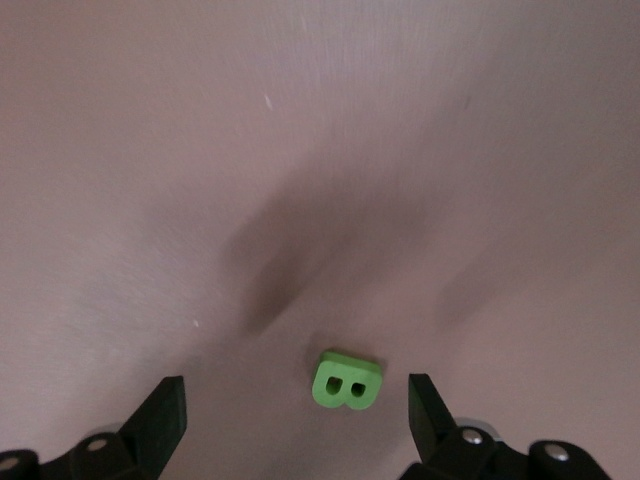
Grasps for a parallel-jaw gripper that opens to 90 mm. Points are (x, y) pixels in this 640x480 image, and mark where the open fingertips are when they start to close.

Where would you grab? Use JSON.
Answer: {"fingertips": [[335, 419], [356, 336]]}

